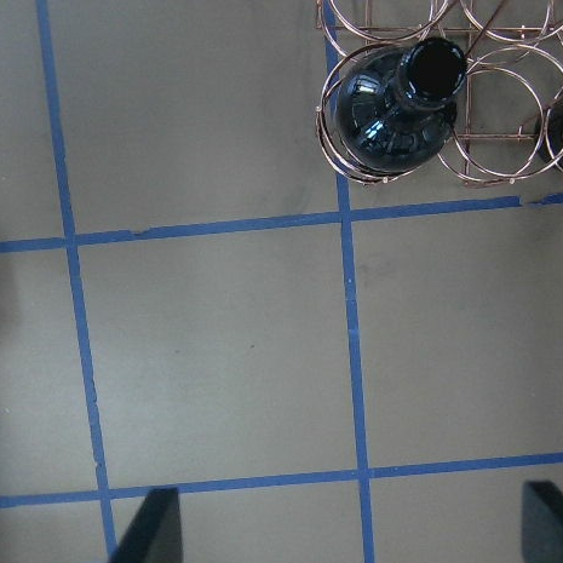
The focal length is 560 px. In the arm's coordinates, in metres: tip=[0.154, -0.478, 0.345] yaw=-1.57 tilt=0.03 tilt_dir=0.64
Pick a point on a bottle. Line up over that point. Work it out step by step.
Bottle: pixel (395, 111)
Where the gripper would land: (326, 327)
Gap right in the image: about 0.034 m
Gap up in the image: about 0.142 m
Image right, in the arm's axes = (cos(yaw), sin(yaw)) = (cos(-1.57), sin(-1.57)) = (0.001, -1.000)
Image up, in the arm's axes = (-sin(yaw), cos(yaw)) = (1.000, 0.001)
Move = gap right * image right + gap up * image up = 0.034 * (0.001, -1.000) + 0.142 * (1.000, 0.001) = (0.142, -0.034) m
New position = tip + move = (0.154, -0.478) + (0.142, -0.034) = (0.296, -0.512) m
Length of the move = sqrt(0.142^2 + (-0.034)^2) = 0.146 m
Lined up before moving (within 0.02 m)? 0.146 >= 0.02, so no
